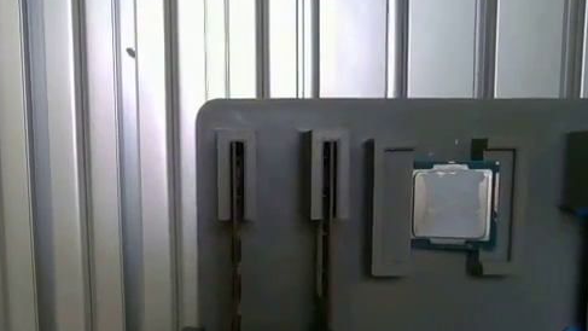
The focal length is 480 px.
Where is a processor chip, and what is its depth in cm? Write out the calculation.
Pixel: (454, 193)
Endpoints: (455, 162), (455, 247)
Span in pixels = 247 - 162 = 85 px
Physical span: about 3.6 cm
Depth = focal length * physical span / span in pixels = 480 * 3.6 / 85 = 20.3 cm
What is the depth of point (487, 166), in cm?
19.5
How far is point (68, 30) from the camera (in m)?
0.204
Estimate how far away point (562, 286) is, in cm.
21.0
